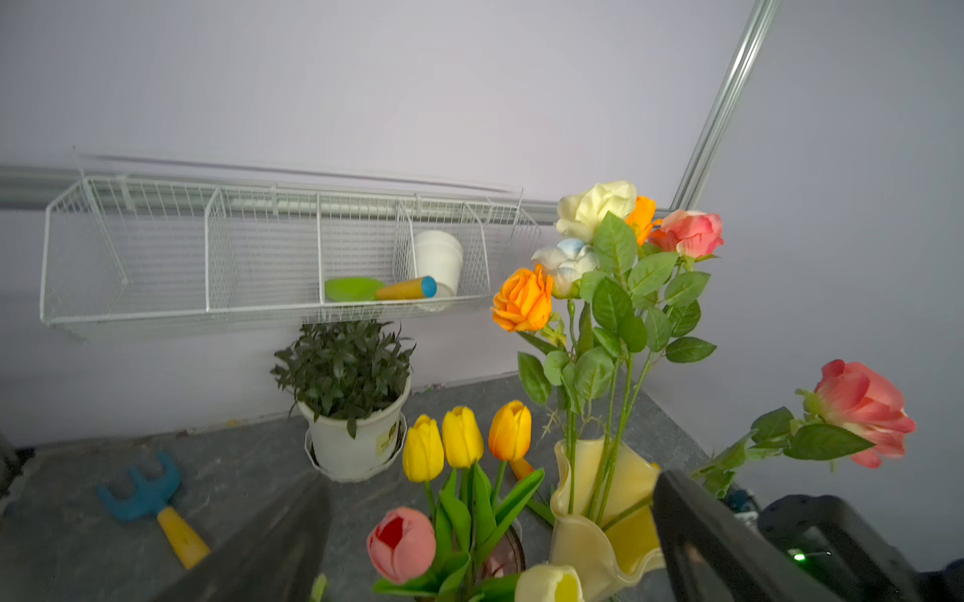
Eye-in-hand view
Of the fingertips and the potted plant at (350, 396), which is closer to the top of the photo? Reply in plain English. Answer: The potted plant at (350, 396) is nearer the top of the photo than the fingertips.
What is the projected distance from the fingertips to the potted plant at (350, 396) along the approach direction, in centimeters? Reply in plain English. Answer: In the gripper's forward direction, the gap from the tips to the potted plant at (350, 396) measures 30.1 cm.
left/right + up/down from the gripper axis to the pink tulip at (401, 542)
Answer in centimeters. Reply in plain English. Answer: In the gripper frame, pointing the fingers straight at the pink tulip at (401, 542) calls for a shift of 5.0 cm to the left and 12.2 cm down.
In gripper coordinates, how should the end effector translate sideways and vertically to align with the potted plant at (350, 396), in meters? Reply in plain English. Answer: To line the gripper up with the potted plant at (350, 396) in its own frame, it should move 0.189 m to the left and 0.243 m down.
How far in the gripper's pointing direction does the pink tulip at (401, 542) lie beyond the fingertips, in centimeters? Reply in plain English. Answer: Ignoring sideways offset, the pink tulip at (401, 542) is ahead of the fingertips along the approach axis by 5.3 cm.
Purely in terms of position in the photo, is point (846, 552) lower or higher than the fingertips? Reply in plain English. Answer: Point (846, 552) is lower in the photo.
